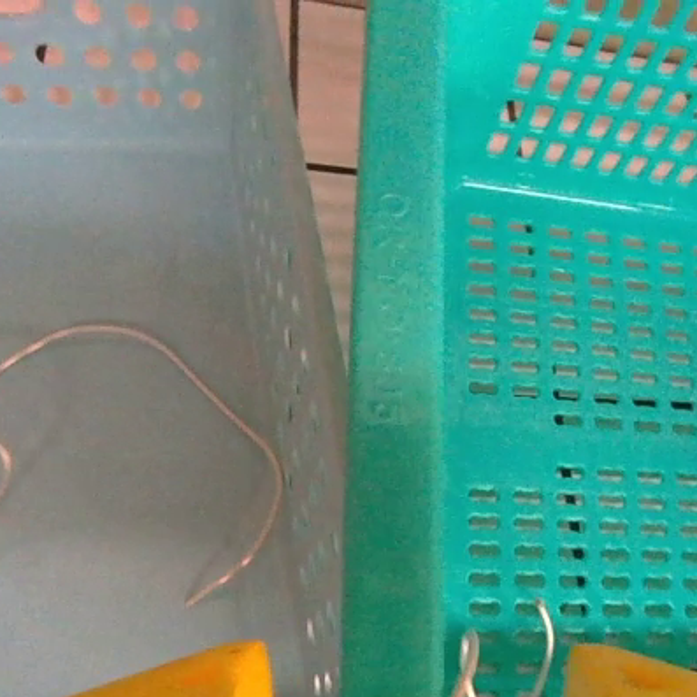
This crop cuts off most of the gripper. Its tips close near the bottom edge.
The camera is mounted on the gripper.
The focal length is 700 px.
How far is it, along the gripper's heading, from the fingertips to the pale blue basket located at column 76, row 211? 0.183 m.
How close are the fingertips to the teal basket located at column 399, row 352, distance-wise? 0.060 m.
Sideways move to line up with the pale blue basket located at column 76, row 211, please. Left: 0.119 m.
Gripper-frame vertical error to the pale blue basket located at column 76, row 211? Up: 0.032 m.
